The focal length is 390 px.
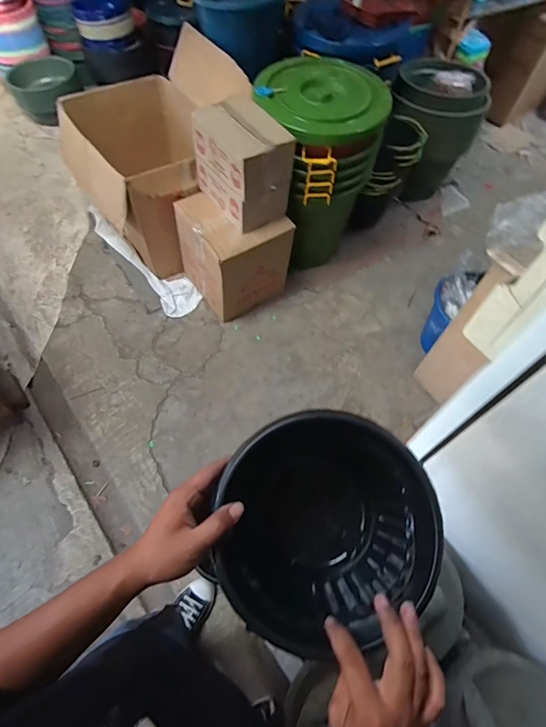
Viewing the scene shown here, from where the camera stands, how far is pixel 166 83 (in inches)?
63.88

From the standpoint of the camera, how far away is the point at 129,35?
207.9 centimetres

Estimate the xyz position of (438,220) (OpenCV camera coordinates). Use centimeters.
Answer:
(86.5, -74.6, 201.3)

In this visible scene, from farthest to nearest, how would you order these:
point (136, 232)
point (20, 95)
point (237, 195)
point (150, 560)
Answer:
point (20, 95) → point (136, 232) → point (237, 195) → point (150, 560)

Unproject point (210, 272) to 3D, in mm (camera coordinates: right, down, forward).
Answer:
(-239, -349, 1479)

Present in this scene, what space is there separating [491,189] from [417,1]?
0.940 m

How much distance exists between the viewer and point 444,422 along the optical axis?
0.635m

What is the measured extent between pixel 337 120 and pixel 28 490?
5.434 feet

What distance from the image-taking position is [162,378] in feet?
5.047

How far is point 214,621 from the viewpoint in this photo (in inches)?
46.17

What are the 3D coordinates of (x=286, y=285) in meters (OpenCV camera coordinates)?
(0.064, -0.370, 1.826)

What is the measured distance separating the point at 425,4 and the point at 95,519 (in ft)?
8.549

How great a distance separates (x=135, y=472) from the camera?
54.75 inches

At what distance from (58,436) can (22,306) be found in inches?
26.86

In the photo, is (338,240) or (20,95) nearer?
(338,240)

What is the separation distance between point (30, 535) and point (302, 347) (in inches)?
46.16

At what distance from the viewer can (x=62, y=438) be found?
1.416 meters

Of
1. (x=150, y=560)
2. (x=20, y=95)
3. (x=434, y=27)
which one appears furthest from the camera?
(x=20, y=95)

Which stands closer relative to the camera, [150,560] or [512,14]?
[150,560]

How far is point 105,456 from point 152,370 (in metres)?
0.368

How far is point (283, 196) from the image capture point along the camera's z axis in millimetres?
1350

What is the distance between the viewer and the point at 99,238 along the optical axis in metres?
1.831

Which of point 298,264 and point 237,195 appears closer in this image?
point 237,195
